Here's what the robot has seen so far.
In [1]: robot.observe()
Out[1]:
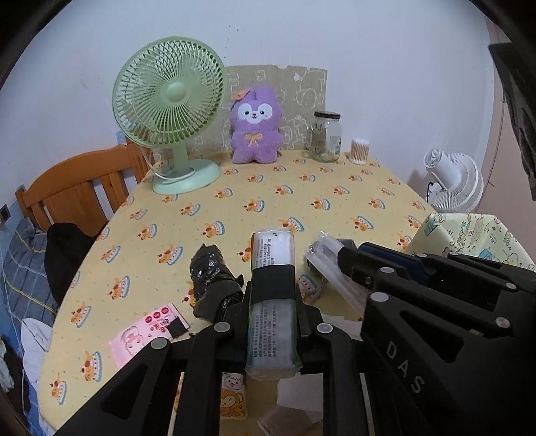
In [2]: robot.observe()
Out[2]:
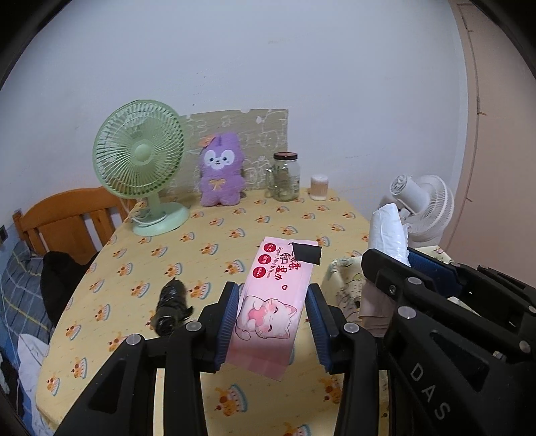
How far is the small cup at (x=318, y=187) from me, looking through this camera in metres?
Roughly 0.608 metres from the viewpoint.
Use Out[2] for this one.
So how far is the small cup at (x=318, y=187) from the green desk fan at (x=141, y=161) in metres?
Just about 0.490 metres.
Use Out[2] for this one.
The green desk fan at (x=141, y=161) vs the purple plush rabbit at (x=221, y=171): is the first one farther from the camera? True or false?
False.
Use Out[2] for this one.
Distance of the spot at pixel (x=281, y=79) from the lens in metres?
Roughly 0.522 metres.
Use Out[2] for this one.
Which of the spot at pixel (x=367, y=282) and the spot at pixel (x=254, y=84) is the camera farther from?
The spot at pixel (x=254, y=84) is the more distant one.
